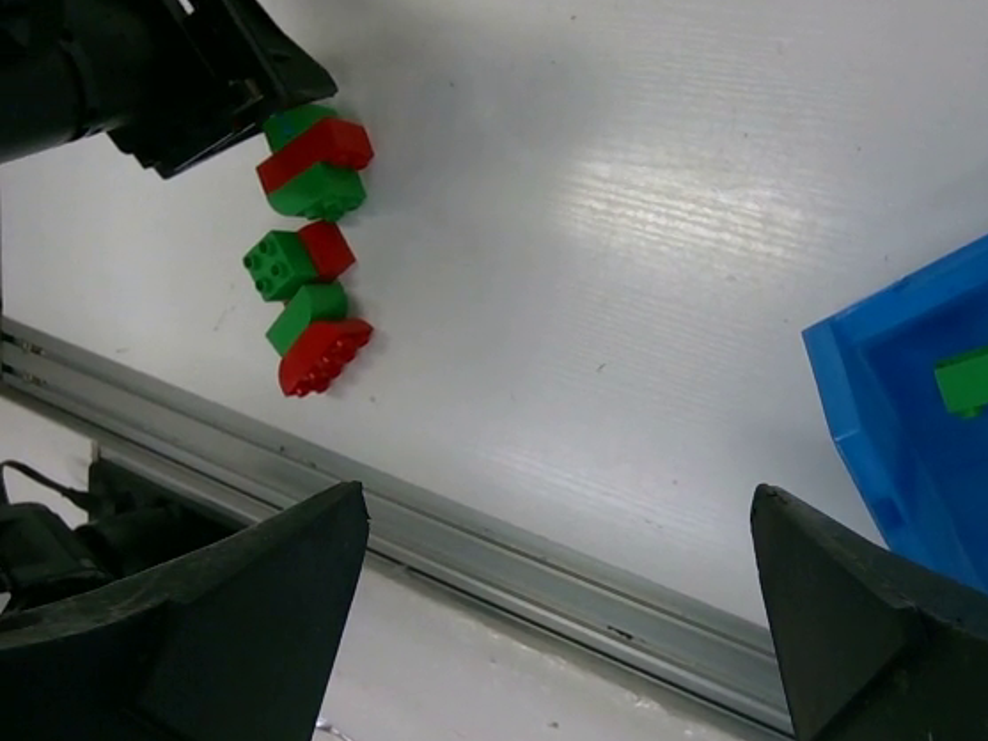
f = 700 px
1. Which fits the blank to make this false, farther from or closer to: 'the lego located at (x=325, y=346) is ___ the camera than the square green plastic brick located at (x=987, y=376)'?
closer to
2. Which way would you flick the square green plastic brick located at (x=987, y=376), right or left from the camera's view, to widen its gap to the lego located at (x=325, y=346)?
right
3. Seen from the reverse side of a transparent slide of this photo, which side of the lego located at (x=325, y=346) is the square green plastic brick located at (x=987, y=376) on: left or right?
left
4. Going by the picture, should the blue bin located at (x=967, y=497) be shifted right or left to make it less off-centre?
left
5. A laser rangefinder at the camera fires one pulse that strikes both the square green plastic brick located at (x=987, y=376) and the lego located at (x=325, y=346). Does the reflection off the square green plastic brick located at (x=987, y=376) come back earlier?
yes
